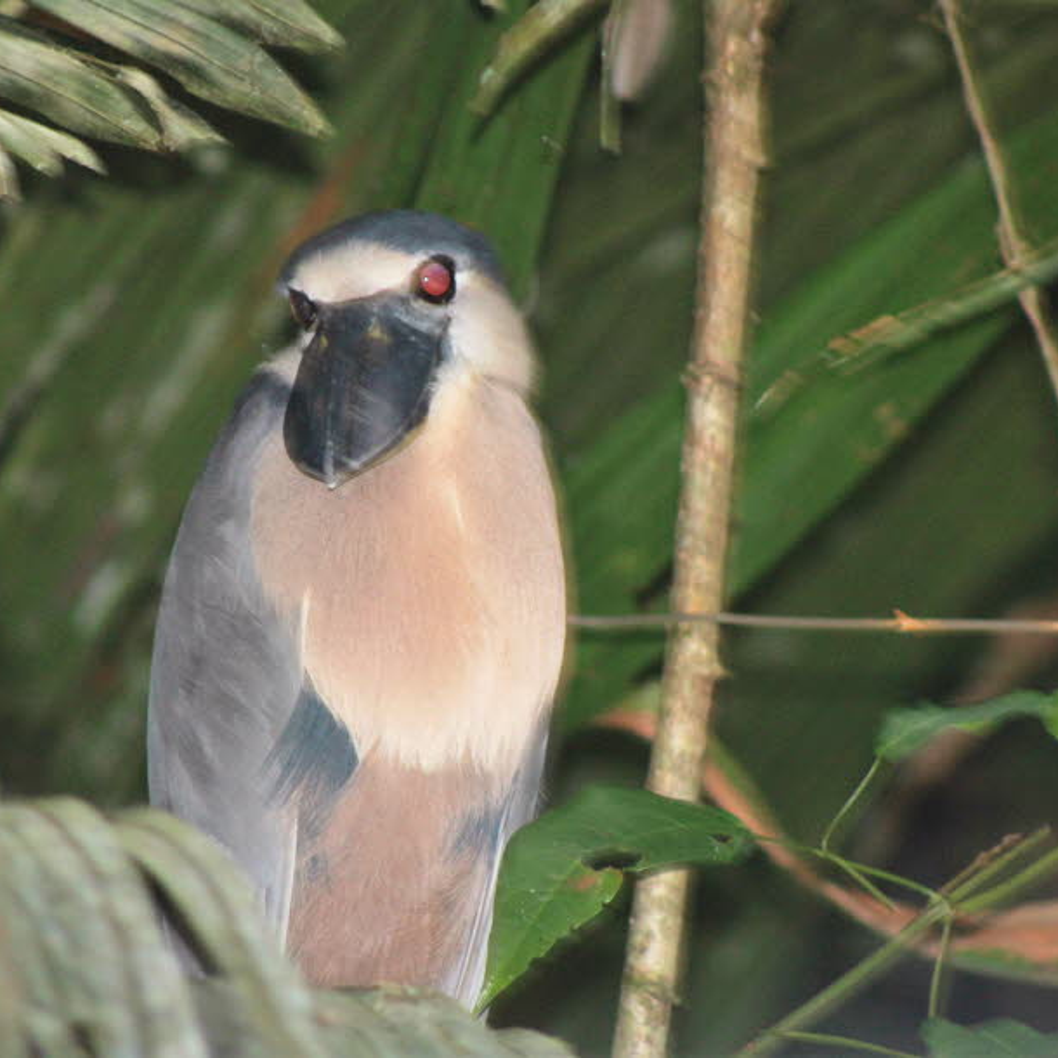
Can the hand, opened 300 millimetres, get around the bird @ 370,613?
yes

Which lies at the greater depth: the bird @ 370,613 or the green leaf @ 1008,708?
bird

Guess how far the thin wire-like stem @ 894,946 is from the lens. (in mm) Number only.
1019

